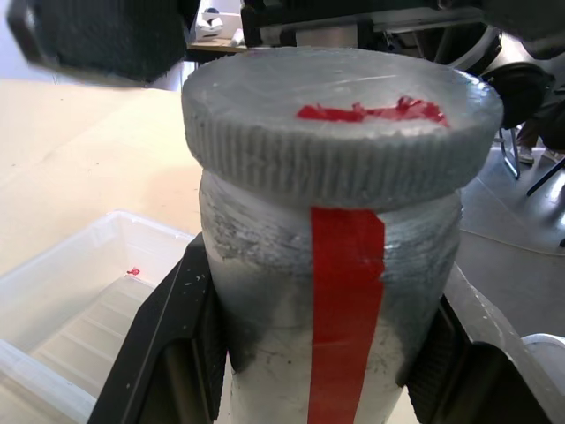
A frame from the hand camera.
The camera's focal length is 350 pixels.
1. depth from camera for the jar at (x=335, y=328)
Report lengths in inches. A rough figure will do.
2 inches.
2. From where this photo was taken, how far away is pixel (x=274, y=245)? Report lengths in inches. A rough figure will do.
2 inches.
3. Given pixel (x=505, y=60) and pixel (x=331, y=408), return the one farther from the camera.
Pixel (x=505, y=60).
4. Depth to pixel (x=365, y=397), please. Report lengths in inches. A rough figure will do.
3 inches.
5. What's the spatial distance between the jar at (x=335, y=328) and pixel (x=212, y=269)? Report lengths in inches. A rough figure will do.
1 inch.
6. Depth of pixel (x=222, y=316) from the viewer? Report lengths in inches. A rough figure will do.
3 inches.
